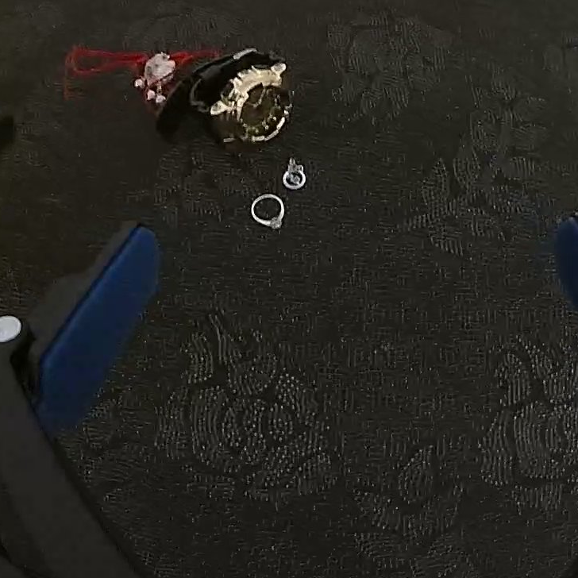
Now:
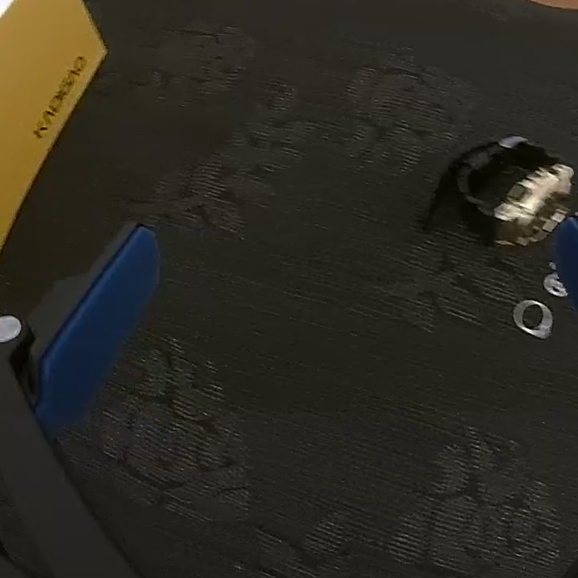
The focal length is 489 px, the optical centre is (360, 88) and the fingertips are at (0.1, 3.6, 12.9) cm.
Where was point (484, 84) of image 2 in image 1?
[239, 13]
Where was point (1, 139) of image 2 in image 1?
out of view
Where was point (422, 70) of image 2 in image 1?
[187, 11]
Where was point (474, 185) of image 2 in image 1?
[203, 93]
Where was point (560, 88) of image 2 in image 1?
[314, 7]
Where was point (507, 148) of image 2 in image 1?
[237, 59]
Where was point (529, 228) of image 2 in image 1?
[251, 124]
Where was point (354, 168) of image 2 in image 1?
[121, 98]
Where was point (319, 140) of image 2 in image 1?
[98, 80]
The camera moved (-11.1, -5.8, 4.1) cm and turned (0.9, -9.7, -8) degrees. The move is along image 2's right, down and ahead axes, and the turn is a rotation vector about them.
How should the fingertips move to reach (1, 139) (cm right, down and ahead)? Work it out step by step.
Match in image 1: out of view, so can't triangulate
Depth by eye ≈ 25.4 cm
Right of the camera ≈ -23.5 cm
Down from the camera ≈ 3.3 cm
Offset = (right, down, depth) − fingertips = (-23.5, 3.3, 25.4) − (0.1, 3.6, 12.9) = (-23.6, -0.3, 12.5) cm
Between the fingers? no
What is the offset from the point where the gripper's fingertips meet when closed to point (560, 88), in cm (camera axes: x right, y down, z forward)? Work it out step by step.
Match in image 1: (314, 7)
Lens distortion: too large to triangulate
Depth by eye ≈ 34.2 cm
Right of the camera ≈ 14.9 cm
Down from the camera ≈ 0.0 cm
Offset = (right, down, depth) − fingertips = (14.9, 0.0, 34.2) − (0.1, 3.6, 12.9) = (14.8, -3.6, 21.3) cm
Between the fingers? no
